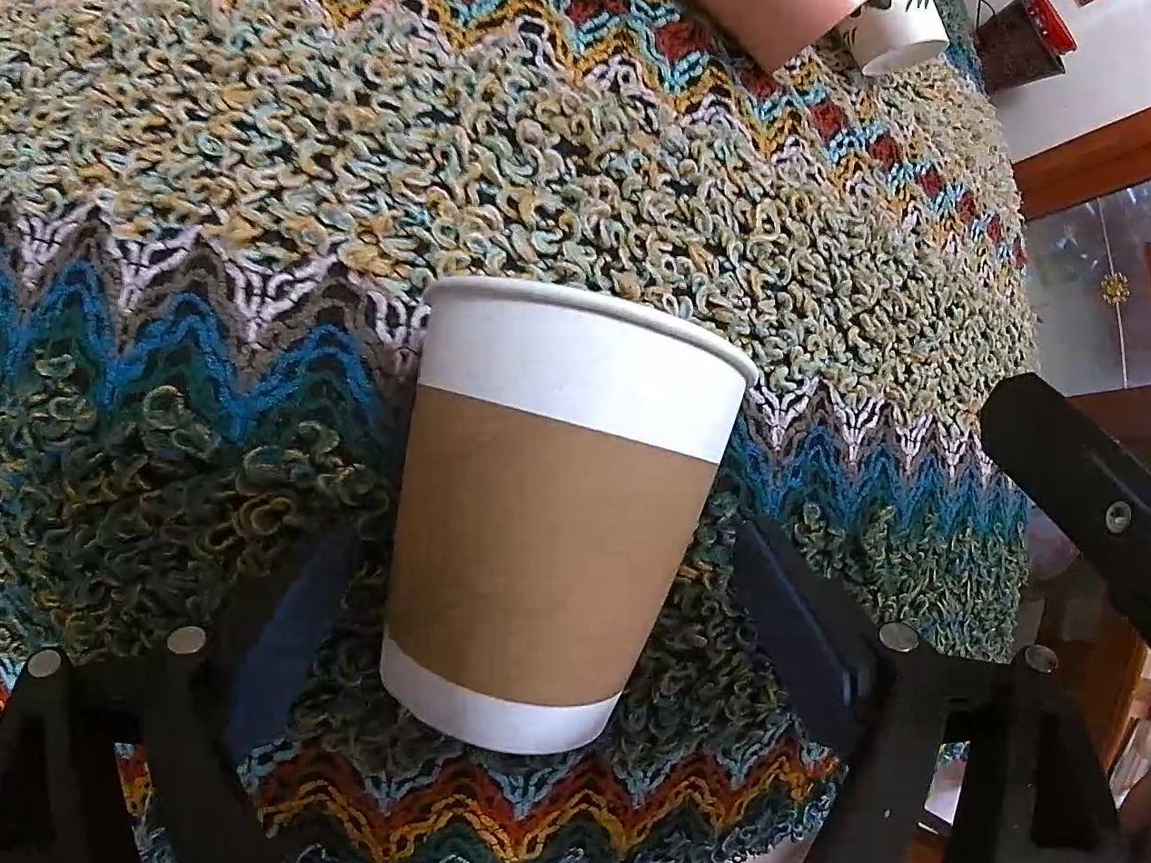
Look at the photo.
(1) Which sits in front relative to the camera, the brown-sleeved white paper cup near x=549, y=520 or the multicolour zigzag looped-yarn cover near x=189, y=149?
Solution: brown-sleeved white paper cup
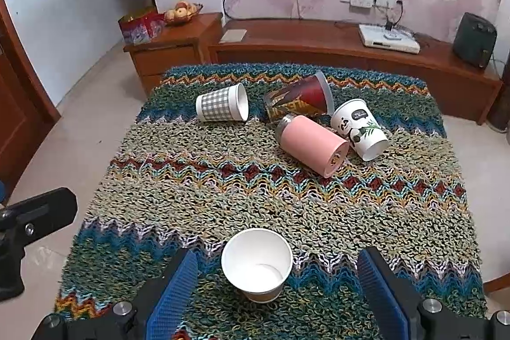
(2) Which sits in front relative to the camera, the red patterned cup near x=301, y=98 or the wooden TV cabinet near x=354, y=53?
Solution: red patterned cup
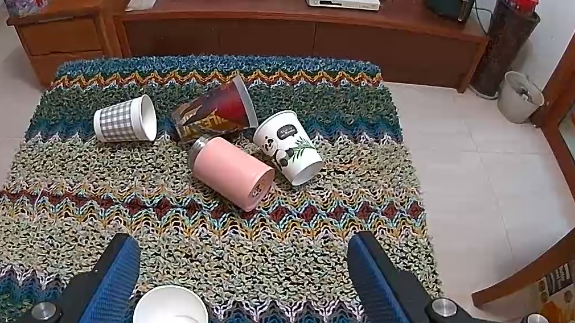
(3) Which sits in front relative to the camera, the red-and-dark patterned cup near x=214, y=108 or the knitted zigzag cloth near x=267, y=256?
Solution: knitted zigzag cloth
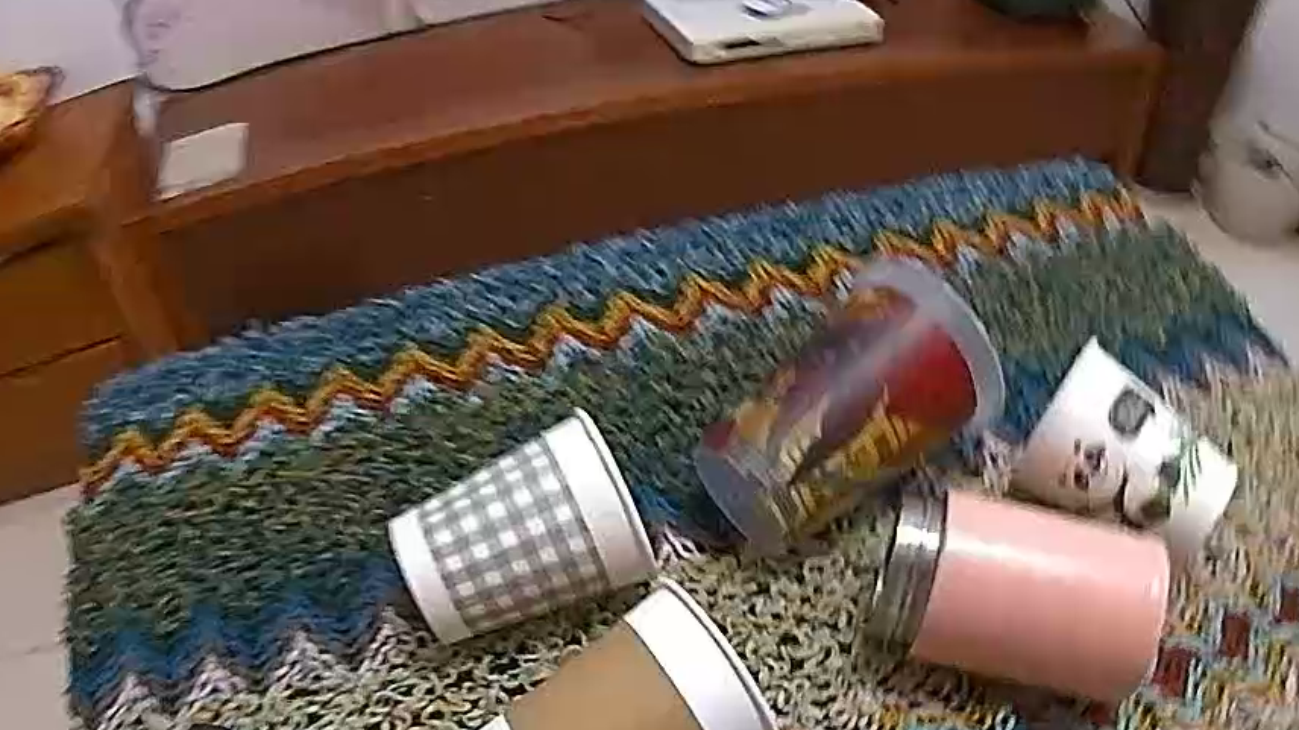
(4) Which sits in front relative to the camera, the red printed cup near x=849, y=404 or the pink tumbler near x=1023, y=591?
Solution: pink tumbler
